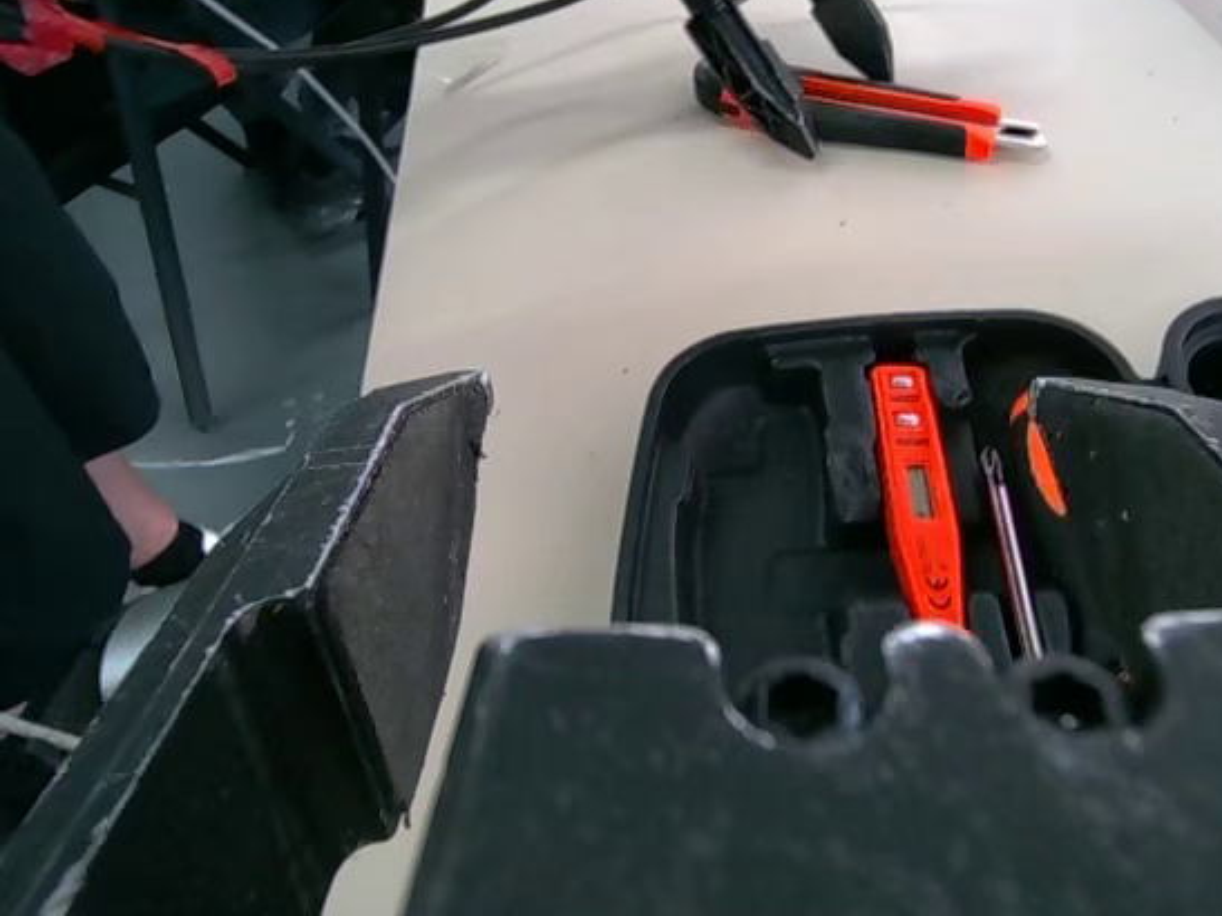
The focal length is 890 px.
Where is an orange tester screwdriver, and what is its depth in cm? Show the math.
Position in the image: (914, 514)
Opposite edges: (883, 501), (951, 489)
Apparent span = √((951 - 883)² + (501 - 489)²) = 69 px
Physical span ≈ 1.9 cm
Distance from the camera = focal length × physical span / apparent span = 890 × 1.9 / 69 = 24.5 cm
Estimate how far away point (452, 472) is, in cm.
8.8
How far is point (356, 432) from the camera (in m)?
0.074
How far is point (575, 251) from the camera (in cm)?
35.2
